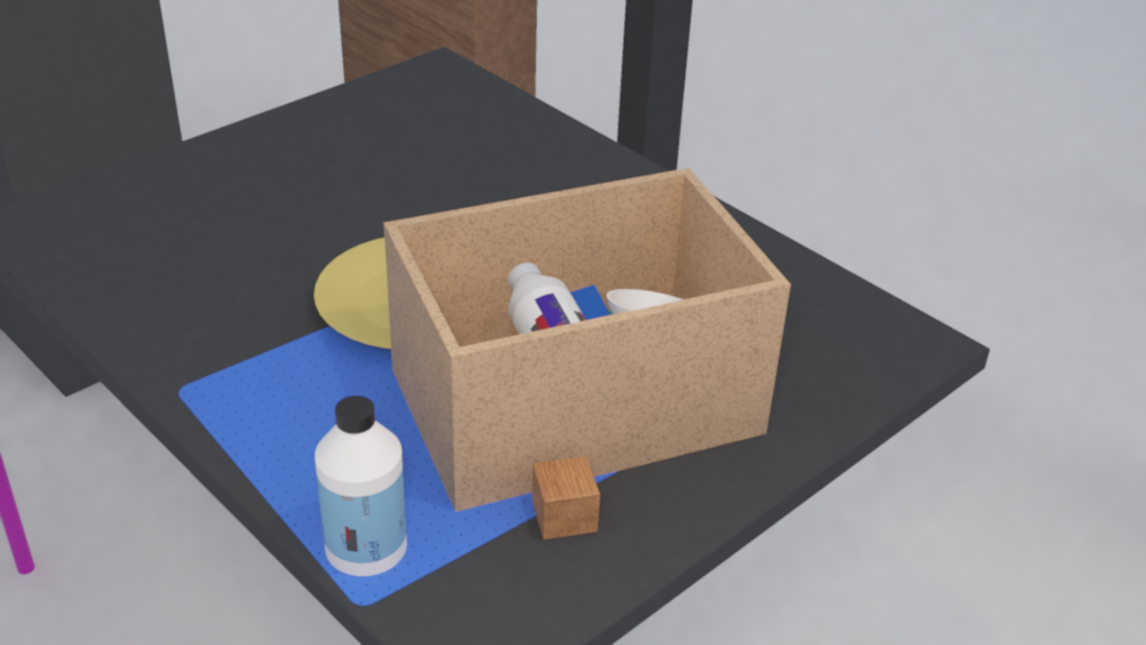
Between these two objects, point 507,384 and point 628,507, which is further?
point 628,507

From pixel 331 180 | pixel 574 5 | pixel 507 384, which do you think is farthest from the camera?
pixel 574 5

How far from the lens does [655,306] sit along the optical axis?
1.113m

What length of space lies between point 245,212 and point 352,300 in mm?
219

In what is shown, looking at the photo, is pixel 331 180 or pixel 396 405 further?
pixel 331 180

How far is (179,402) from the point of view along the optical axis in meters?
1.254

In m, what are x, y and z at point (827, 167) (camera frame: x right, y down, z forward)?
(0.627, -0.382, 3.324)

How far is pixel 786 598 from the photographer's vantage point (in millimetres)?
2219

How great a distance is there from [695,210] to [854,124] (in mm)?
2347

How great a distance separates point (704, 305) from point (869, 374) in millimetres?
278

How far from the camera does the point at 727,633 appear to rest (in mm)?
2157

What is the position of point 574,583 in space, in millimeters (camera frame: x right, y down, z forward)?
(1, 212, 1096)

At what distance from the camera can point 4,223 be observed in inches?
58.19

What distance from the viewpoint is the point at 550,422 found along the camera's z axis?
3.720ft

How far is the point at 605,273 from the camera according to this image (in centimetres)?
131.7

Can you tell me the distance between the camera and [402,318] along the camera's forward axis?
120.4 centimetres

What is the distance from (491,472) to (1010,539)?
1478 millimetres
